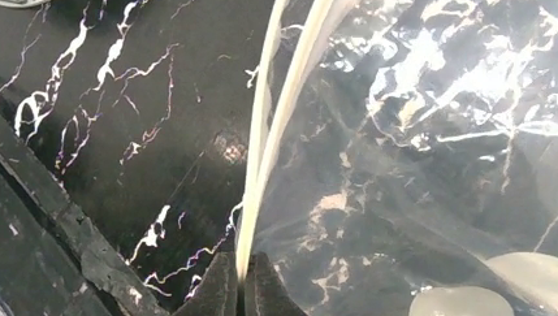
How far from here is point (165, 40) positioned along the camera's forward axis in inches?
12.88

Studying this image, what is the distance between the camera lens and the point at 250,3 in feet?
1.00

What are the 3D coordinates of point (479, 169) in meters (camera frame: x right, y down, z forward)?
(0.085, 0.005, 0.244)

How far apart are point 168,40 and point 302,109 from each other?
0.10 metres

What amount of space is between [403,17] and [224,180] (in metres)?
0.12

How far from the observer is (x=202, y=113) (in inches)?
12.18

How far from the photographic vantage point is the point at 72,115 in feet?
1.17

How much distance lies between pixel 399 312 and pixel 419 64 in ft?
0.37

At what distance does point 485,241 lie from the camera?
0.24 metres

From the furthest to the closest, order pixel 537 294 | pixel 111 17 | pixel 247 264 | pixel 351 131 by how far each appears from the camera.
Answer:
1. pixel 111 17
2. pixel 351 131
3. pixel 537 294
4. pixel 247 264

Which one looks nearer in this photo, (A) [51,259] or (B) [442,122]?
(B) [442,122]

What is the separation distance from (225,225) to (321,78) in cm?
9.0

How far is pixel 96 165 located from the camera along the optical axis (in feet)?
1.12

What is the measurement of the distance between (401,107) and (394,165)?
0.088ft

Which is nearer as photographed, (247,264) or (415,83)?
(247,264)

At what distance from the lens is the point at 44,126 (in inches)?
14.37

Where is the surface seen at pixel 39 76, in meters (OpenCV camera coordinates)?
(-0.161, -0.055, 0.373)

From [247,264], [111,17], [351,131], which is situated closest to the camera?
[247,264]

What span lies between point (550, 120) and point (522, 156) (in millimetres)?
18

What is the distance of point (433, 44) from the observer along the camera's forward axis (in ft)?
0.85

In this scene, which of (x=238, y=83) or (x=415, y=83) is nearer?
(x=415, y=83)

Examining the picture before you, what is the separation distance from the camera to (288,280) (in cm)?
27.6

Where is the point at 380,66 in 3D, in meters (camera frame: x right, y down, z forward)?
(0.047, -0.042, 0.267)
